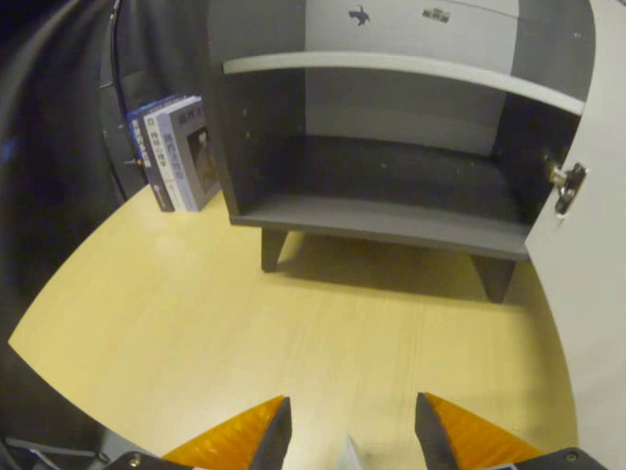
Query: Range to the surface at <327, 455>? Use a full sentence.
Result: The distance from the camera to the surface at <327, 455> comes out to 22 cm.
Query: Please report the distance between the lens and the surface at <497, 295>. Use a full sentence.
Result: The distance from the camera to the surface at <497, 295> is 34 cm.
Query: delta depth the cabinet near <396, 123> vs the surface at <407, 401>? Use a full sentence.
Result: Subtracting the depth of the surface at <407, 401> from that of the cabinet near <396, 123> gives 27 cm.
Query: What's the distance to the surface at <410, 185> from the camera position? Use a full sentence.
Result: Along the camera's viewing axis, the surface at <410, 185> is 40 cm out.
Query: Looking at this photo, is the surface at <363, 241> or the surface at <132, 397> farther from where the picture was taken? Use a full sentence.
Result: Of the surface at <363, 241> and the surface at <132, 397>, the camera is farther from the surface at <363, 241>.
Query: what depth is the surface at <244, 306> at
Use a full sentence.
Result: The z-distance from the camera to the surface at <244, 306> is 39 cm.
